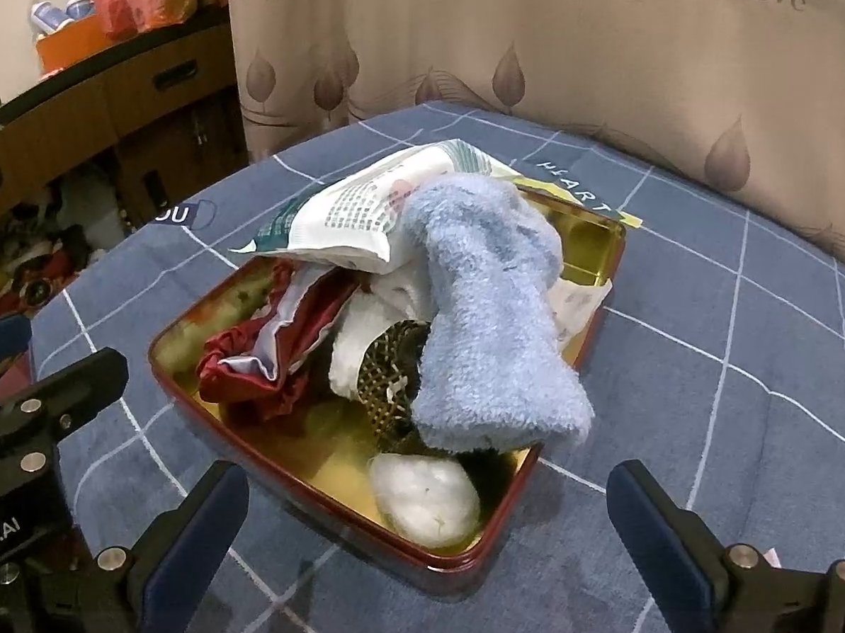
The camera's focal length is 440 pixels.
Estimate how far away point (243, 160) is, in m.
0.84
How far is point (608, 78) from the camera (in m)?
0.40
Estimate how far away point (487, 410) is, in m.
0.12
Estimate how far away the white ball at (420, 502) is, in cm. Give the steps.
Real span ≈ 3.9 cm
Endpoints: (374, 499), (480, 506)
Span in the image = √((480 - 374)² + (506 - 499)²) = 106 px
Depth = focal length × real span / span in the image = 440 × 3.9 / 106 = 16.2 cm
